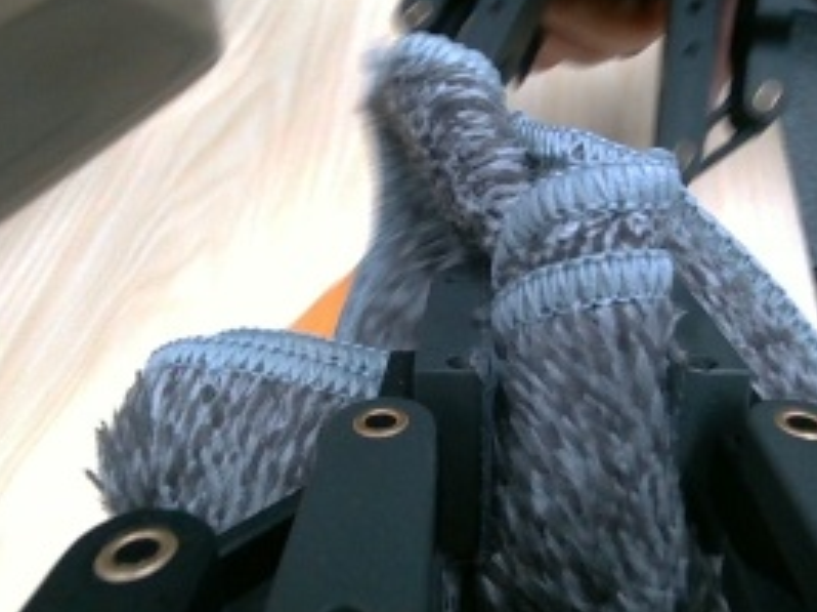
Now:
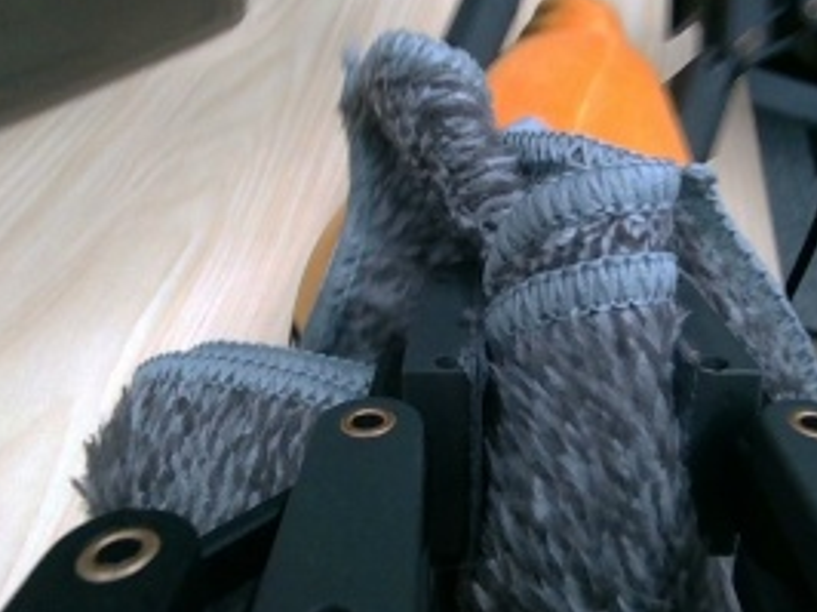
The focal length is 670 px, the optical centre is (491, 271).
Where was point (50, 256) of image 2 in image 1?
[62, 349]
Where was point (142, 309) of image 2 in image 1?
hidden
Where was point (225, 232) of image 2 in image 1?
[225, 296]
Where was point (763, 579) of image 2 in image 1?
on the gripper
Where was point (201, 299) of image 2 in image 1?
hidden
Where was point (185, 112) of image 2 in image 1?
[174, 170]
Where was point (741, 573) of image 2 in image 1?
on the gripper
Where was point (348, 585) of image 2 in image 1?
on the gripper
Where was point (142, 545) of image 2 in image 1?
on the gripper
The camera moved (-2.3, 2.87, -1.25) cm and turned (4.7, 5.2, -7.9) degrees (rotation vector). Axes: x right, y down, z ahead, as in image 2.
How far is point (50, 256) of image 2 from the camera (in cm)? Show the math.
In image 1: (62, 349)
Lens distortion: small
With the camera's turn undone = (62, 349) rotated by (-4.7, -5.2, 7.9) degrees = (-45, 343)
Parallax in x = -45 - 50 = -95 px
Pixels from centre = -45 - 491 = -536 px
Depth = (focal length * move right - pixels from centre * move ahead) / parallax = (670 * (-2.3) - (-536) * (-1.25)) / (-95) = (-1541 - 670) / (-95) = -2211 / (-95) = 23.3 cm
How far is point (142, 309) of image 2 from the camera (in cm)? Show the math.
In image 1: hidden, so can't triangulate
Depth by eye ~ 22.3 cm
